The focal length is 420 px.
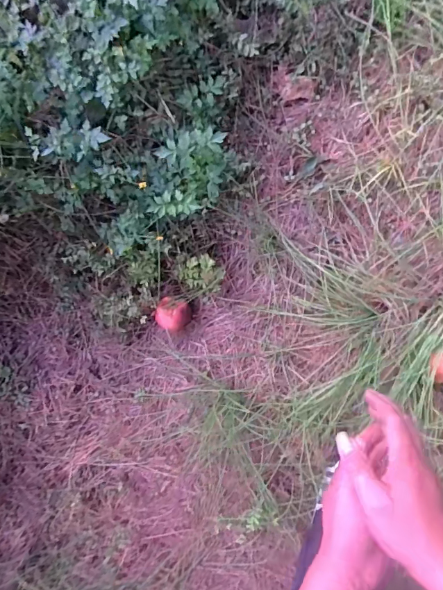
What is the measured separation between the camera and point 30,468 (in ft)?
3.94

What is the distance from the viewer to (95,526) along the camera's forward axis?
113.9 cm

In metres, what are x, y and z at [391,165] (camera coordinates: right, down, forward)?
(0.336, -0.255, 0.824)

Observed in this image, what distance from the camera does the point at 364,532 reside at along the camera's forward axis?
42.1 cm

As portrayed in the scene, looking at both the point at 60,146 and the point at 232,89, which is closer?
the point at 60,146

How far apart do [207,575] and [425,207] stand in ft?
3.41

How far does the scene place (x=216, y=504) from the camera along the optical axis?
104.4 centimetres

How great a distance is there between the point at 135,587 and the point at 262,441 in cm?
55.8

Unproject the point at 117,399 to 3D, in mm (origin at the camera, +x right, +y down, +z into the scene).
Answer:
(-276, 278, 1113)

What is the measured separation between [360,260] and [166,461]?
695 mm

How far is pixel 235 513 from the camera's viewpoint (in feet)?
3.38

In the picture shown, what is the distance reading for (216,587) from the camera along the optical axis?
108.8 cm

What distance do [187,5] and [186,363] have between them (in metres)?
0.76

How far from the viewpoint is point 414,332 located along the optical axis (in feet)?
2.72

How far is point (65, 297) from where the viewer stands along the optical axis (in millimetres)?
1090

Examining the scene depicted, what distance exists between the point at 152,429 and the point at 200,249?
486mm

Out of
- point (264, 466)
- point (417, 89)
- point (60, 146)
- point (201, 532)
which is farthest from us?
point (201, 532)

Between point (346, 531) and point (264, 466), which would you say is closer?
point (346, 531)

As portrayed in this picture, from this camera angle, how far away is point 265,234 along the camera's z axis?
96.7 cm

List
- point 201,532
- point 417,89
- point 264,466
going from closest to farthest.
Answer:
point 417,89, point 264,466, point 201,532

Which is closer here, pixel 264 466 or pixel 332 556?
pixel 332 556

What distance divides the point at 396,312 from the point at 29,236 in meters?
0.83

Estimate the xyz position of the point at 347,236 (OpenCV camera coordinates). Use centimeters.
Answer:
(27.5, -12.8, 91.2)
